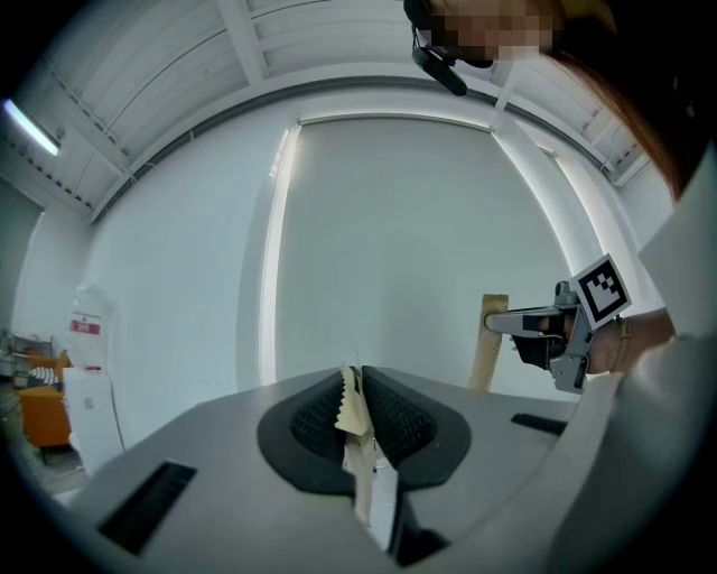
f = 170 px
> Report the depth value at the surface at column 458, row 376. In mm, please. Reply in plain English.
The surface at column 458, row 376 lies at roughly 521 mm from the camera.
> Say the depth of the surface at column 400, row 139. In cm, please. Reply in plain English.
The surface at column 400, row 139 appears at a camera distance of 87.5 cm.
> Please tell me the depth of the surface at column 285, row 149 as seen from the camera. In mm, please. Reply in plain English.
The distance between the lens and the surface at column 285, row 149 is 768 mm.
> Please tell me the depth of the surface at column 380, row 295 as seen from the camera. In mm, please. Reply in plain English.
Measured from the camera, the surface at column 380, row 295 is 609 mm away.
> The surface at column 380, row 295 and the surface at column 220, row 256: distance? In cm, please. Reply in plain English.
The 3D distance between the surface at column 380, row 295 and the surface at column 220, row 256 comes to 58.7 cm.
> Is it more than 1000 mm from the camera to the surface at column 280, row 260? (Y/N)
N
